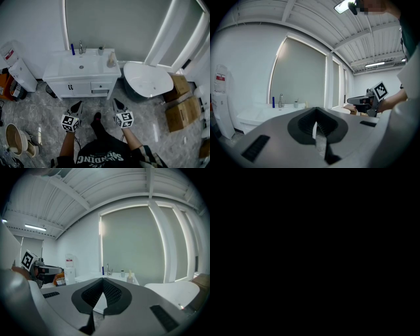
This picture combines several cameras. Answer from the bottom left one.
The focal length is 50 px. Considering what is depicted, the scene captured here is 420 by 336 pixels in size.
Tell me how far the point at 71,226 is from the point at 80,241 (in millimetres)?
1236

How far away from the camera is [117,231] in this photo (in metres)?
1.150

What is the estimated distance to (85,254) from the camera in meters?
1.328

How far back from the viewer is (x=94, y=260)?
1.184 m

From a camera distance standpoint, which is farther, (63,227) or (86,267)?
(63,227)

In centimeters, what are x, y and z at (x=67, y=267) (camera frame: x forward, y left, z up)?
(131.0, 118.3, -45.3)

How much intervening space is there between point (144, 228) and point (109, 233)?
84.7 cm

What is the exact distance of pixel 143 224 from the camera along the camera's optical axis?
2.915ft

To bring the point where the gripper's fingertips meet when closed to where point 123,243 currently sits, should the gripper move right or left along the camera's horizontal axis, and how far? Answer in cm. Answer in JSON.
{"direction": "right", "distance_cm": 42.4}

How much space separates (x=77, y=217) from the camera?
148.1cm

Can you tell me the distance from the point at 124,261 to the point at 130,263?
0.143m

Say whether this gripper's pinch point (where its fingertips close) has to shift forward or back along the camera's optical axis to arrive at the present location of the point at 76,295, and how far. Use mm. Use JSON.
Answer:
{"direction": "back", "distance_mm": 63}

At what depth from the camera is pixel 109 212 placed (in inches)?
49.73

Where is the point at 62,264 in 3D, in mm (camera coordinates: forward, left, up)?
(2007, 2135, -574)

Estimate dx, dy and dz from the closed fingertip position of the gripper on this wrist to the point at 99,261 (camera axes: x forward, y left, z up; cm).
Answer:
(102.7, 12.6, -14.4)

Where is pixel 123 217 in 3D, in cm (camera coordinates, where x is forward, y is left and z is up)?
(110.0, -48.9, 92.9)

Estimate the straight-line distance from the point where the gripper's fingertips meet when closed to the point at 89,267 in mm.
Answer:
1212

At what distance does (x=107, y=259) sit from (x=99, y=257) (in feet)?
0.689

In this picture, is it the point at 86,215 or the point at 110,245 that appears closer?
the point at 110,245

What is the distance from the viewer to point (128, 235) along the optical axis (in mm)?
1029

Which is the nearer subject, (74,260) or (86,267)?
(86,267)

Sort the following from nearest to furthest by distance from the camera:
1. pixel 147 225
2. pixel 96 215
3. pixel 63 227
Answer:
pixel 147 225
pixel 96 215
pixel 63 227

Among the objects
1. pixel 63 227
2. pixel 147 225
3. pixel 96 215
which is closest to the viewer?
pixel 147 225

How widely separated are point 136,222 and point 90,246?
4.233ft

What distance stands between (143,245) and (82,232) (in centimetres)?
171.8

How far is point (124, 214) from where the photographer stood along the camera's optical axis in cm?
108.8

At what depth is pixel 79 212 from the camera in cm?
139.8
